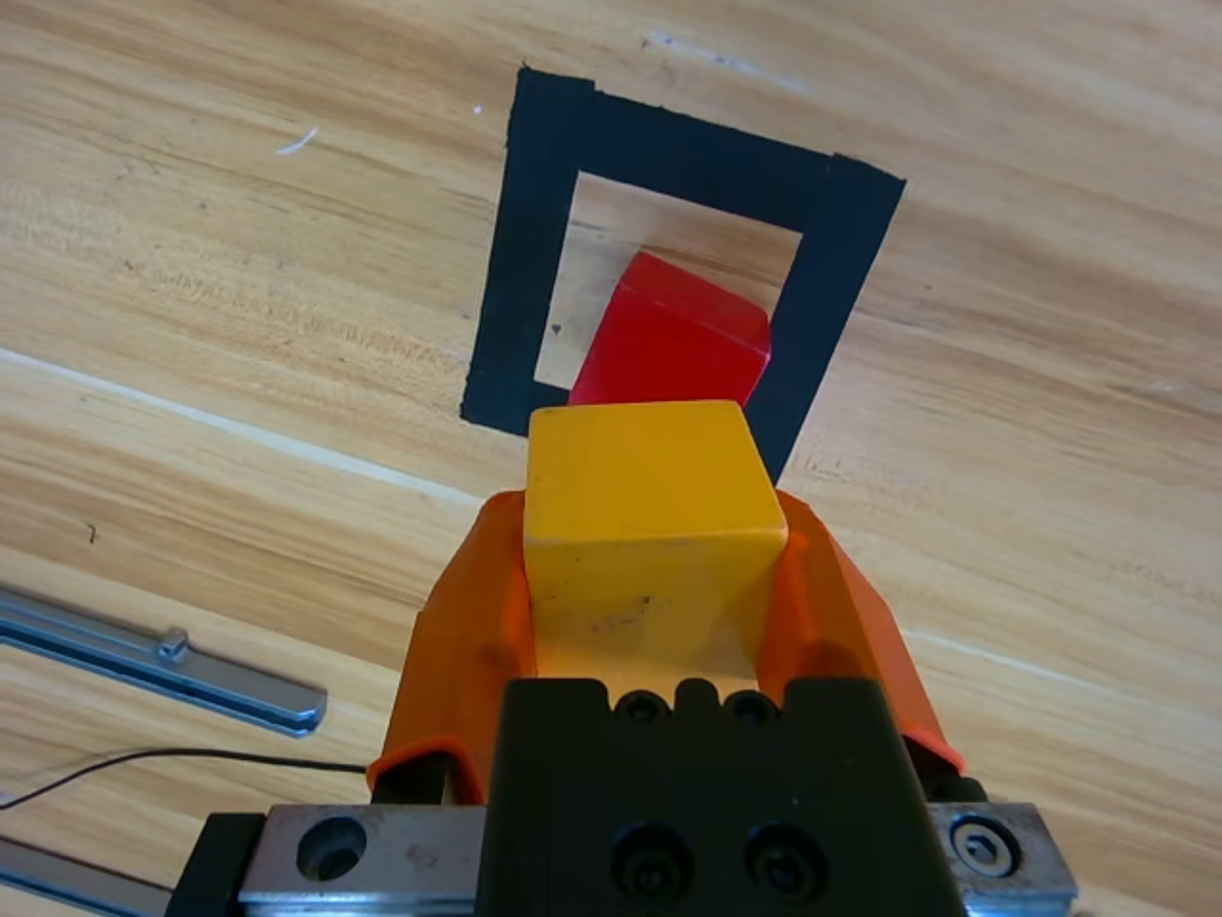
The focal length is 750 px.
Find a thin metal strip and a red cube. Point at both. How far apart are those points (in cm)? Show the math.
Thin metal strip: pixel (153, 658), depth ~ 30.2 cm
Red cube: pixel (671, 342), depth ~ 17.5 cm
Difference across the image ~ 22.6 cm
Depth difference = 30.2 - 17.5 = 12.7 cm
Total distance = sqrt(difference across the image**2 + depth difference**2) = sqrt(22.6**2 + 12.7**2) = 25.9 cm
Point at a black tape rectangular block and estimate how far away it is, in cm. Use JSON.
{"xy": [539, 251], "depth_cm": 21.1}
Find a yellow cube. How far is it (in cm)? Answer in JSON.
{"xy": [655, 507], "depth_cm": 12.2}
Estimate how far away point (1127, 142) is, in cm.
17.6
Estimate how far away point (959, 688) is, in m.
0.258
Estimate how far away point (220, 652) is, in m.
0.310
